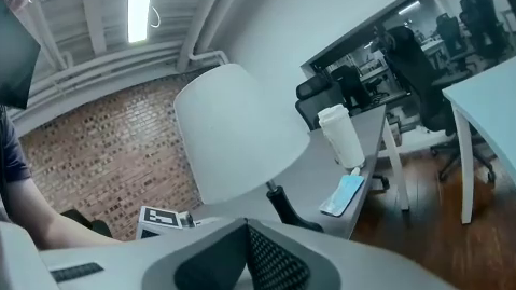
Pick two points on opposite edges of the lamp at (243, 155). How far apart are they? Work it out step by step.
True span ~ 18.3 cm
Endpoints: (192, 169), (308, 138)
Span in the image = sqrt((308 - 192)**2 + (169 - 138)**2) = 120 px
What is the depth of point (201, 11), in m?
1.550
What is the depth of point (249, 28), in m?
2.054
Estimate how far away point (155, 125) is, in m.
2.045
